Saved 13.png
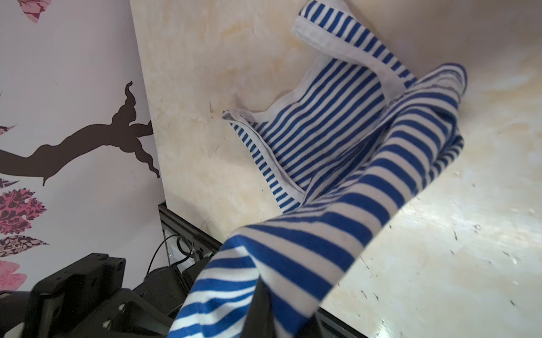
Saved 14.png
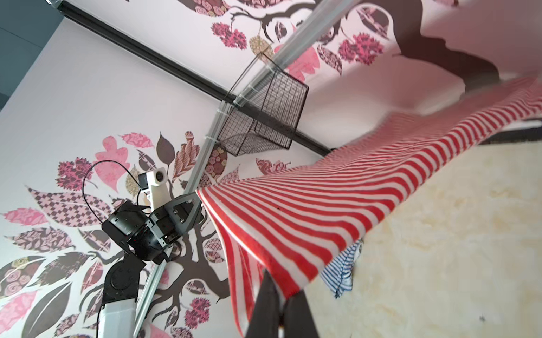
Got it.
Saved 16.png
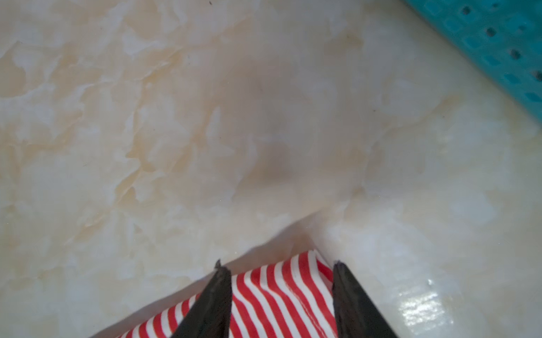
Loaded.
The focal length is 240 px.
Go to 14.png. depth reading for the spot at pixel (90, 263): 27.3 inches
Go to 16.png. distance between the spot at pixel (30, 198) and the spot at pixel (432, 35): 9.7 inches
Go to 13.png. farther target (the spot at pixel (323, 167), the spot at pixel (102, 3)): The spot at pixel (102, 3)
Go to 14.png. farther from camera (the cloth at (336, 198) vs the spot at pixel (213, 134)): The spot at pixel (213, 134)
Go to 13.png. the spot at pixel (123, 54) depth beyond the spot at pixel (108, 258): 14.1 inches
